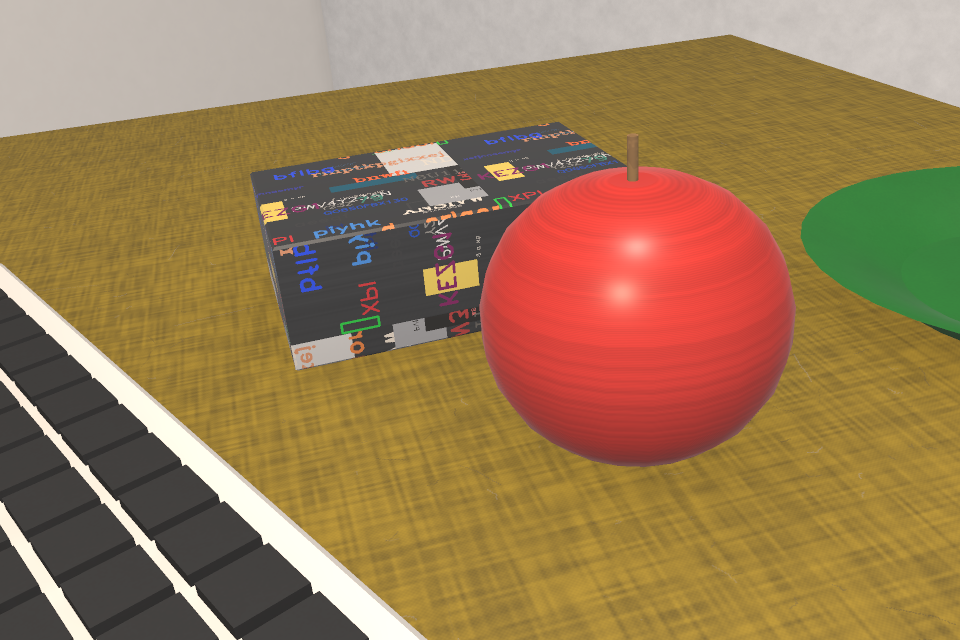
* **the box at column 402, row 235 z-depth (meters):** 0.272
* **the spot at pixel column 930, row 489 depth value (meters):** 0.210
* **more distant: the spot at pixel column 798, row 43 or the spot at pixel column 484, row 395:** spot at pixel column 798, row 43
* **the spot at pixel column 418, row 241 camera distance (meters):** 0.274
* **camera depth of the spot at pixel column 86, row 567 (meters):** 0.186
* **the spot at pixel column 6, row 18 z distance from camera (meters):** 2.851
